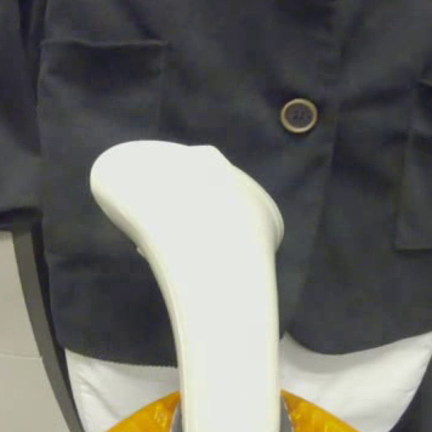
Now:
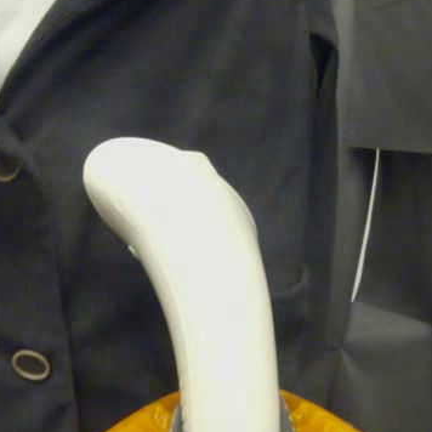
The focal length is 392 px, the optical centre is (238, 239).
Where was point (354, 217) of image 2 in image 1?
out of view
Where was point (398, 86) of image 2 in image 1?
out of view
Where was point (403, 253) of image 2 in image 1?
out of view
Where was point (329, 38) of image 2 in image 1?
out of view
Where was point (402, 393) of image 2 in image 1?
out of view
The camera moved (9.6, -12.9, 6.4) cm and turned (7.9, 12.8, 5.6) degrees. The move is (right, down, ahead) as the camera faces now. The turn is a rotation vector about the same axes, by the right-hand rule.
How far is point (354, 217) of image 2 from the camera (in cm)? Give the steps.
In image 1: out of view, so can't triangulate
Depth ≈ 84.5 cm
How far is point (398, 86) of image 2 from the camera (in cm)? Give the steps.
In image 1: out of view, so can't triangulate
Depth ≈ 63.5 cm
